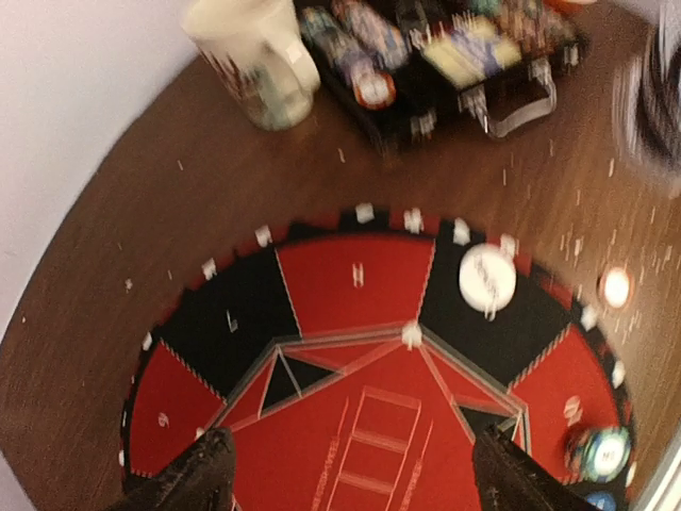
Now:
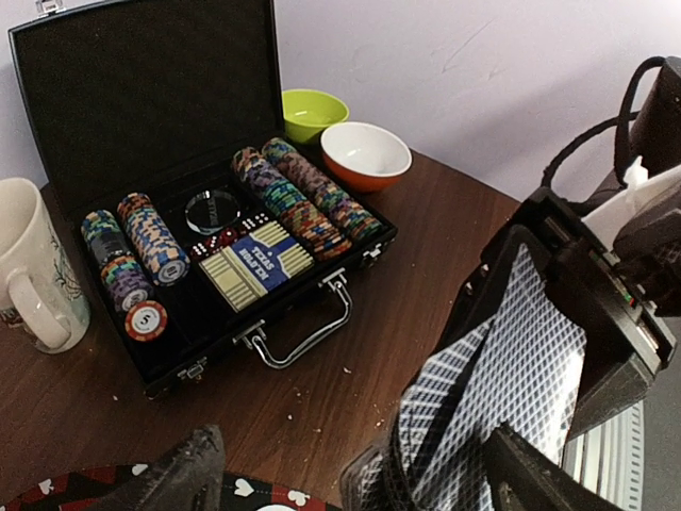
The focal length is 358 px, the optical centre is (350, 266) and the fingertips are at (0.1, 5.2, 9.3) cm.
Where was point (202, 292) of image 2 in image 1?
[426, 74]
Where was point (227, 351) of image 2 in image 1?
[451, 120]
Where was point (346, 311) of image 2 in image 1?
[551, 102]
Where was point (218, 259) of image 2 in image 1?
[438, 51]
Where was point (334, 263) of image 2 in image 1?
[541, 60]
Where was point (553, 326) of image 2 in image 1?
out of view
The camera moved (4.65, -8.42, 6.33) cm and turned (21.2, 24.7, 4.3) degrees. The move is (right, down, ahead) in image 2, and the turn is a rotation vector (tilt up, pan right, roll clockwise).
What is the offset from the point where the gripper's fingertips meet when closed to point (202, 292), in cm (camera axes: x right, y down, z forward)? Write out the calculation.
In image 1: (426, 74)
Lens distortion: too large to triangulate
Estimated depth ~ 30.6 cm
Right of the camera ~ -13.4 cm
Down from the camera ~ 2.4 cm
From the fingertips = (right, down, depth) - fingertips = (-13.4, 2.4, 30.6) - (0.1, 5.2, 9.3) = (-13.5, -2.8, 21.3) cm
Between the fingers? no
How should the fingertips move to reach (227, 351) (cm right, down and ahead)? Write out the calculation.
In image 1: (451, 120)
Lens distortion: too large to triangulate
Estimated depth ~ 27.9 cm
Right of the camera ~ -10.2 cm
Down from the camera ~ 7.1 cm
From the fingertips = (right, down, depth) - fingertips = (-10.2, 7.1, 27.9) - (0.1, 5.2, 9.3) = (-10.3, 1.9, 18.6) cm
Between the fingers? no
